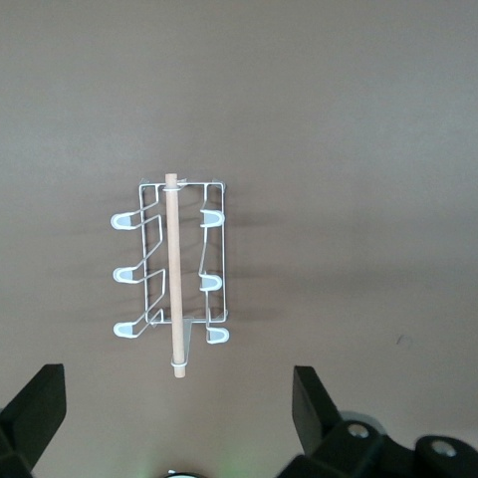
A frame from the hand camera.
| the wooden dowel up/down from approach axis (gripper frame) | Up by 111 mm. |
| approach-axis distance from the jaw tips to the wooden dowel | 285 mm. |
| sideways alignment to the wooden dowel | Left by 27 mm. |
